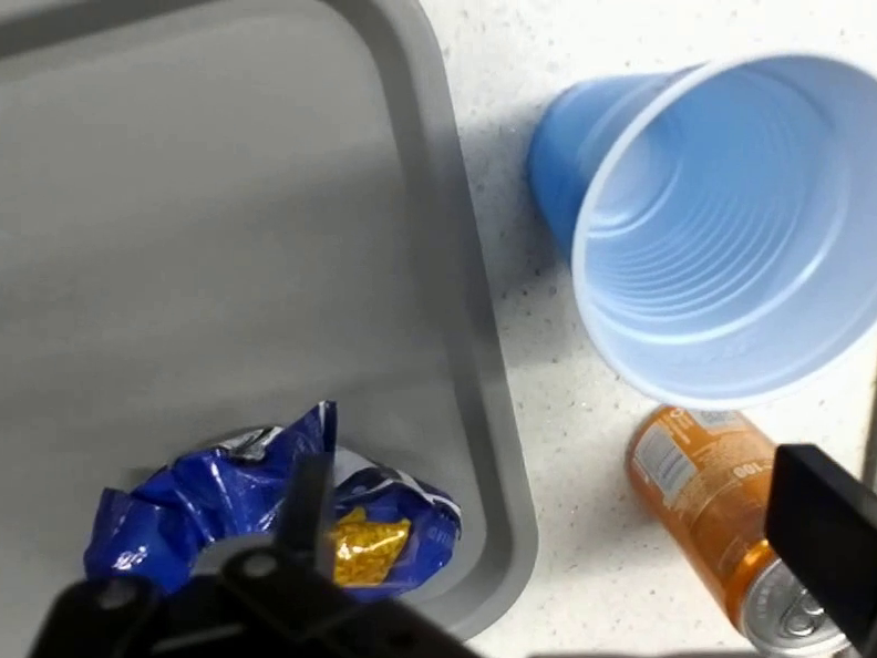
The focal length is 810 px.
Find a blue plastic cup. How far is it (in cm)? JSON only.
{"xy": [734, 175], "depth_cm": 27.5}
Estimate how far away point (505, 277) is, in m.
0.323
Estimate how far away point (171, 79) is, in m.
0.274
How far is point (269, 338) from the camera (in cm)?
31.7
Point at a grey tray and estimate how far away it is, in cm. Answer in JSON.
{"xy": [80, 225], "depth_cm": 29.0}
